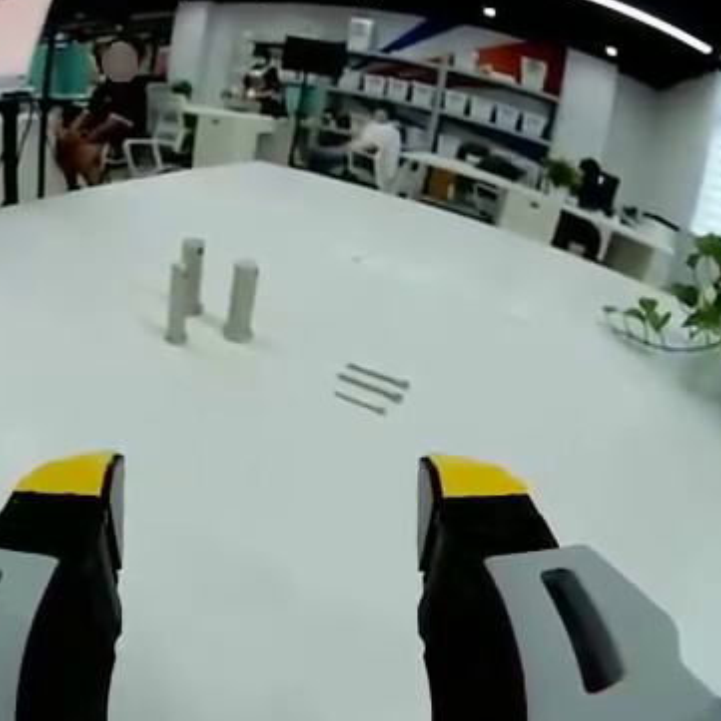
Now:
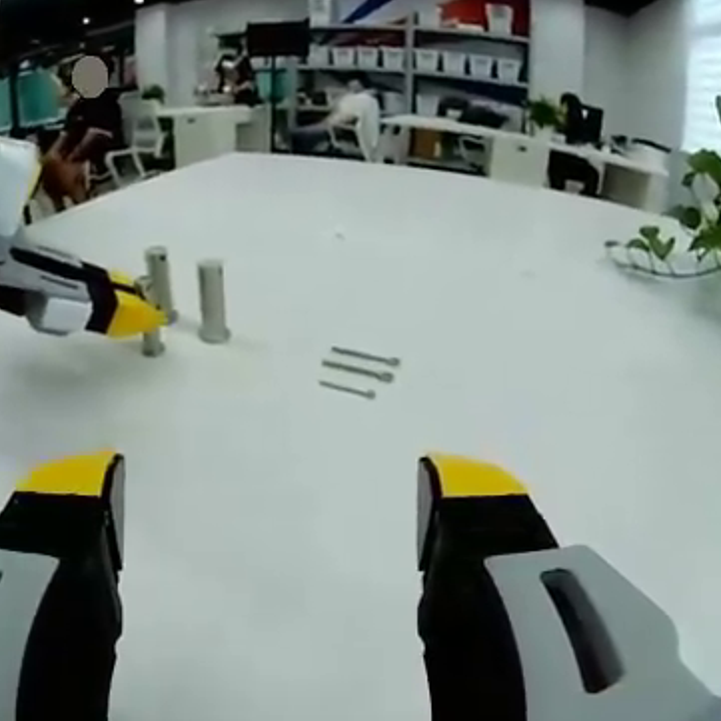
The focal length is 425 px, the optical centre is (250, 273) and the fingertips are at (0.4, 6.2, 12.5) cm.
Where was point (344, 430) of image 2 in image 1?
[352, 442]
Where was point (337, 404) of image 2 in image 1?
[348, 415]
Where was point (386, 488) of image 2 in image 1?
[389, 503]
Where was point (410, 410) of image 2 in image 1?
[417, 429]
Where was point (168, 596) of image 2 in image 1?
[170, 593]
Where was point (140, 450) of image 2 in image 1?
[152, 437]
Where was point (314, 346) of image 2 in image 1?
[331, 359]
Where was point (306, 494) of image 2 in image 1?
[316, 494]
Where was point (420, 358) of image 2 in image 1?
[427, 383]
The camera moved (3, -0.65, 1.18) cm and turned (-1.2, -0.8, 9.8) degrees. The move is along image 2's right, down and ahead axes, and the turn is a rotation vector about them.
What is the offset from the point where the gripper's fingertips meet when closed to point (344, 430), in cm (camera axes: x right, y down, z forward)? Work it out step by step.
In image 1: (352, 442)
Lens distortion: too large to triangulate
Depth ≈ 23.9 cm
Right of the camera ≈ 5.7 cm
Down from the camera ≈ 9.5 cm
From the fingertips = (right, down, depth) − fingertips = (5.7, 9.5, 23.9) − (0.4, 6.2, 12.5) = (5.3, 3.3, 11.4) cm
If I closed now, would that point be between the fingertips? no
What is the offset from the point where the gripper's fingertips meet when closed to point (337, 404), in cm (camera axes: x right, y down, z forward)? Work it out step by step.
In image 1: (348, 415)
Lens distortion: too large to triangulate
Depth ≈ 26.0 cm
Right of the camera ≈ 5.6 cm
Down from the camera ≈ 8.4 cm
From the fingertips = (right, down, depth) − fingertips = (5.6, 8.4, 26.0) − (0.4, 6.2, 12.5) = (5.2, 2.2, 13.5) cm
If I closed now, would that point be between the fingertips? no
